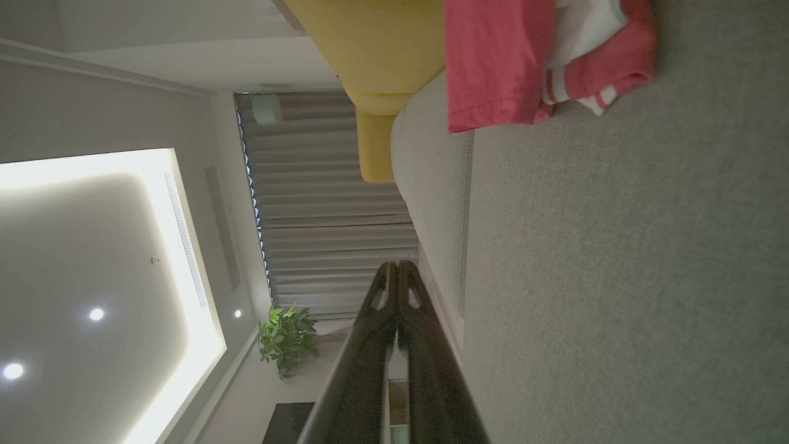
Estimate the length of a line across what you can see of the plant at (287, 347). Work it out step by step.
Actual span ≈ 72.0 cm
Edge pixels: (284, 313), (291, 376)
Apparent span = √((291 − 284)² + (376 − 313)²) = 63 px
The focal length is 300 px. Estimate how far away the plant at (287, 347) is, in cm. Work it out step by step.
Distance from the camera = focal length × actual span ÷ apparent span = 300 × 72.0 ÷ 63 = 342.9 cm
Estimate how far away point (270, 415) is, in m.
2.808
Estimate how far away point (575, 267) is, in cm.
17.0
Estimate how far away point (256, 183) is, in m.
3.645
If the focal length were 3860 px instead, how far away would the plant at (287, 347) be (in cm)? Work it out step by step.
Distance from the camera = focal length × actual span ÷ apparent span = 3860 × 72.0 ÷ 63 = 4411.4 cm
